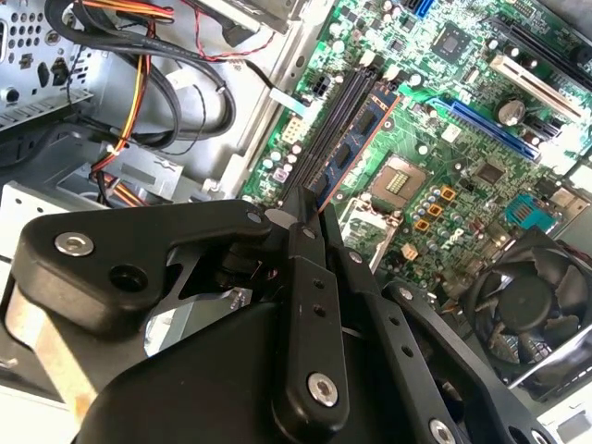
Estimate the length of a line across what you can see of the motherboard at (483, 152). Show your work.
Real size: about 25.4 cm
Endpoints: (308, 62), (586, 206)
Size in pixels = sqrt((586 - 308)^2 + (206 - 62)^2) = 313 px
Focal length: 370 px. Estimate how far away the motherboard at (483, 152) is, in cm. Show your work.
Depth = focal length * real size / size in pixels = 370 * 25.4 / 313 = 30.0 cm
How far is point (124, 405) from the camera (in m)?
0.052
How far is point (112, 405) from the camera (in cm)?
5.1
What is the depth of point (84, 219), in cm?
7.5
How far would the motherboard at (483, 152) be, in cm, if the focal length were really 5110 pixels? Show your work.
Depth = focal length * real size / size in pixels = 5110 * 25.4 / 313 = 414.7 cm
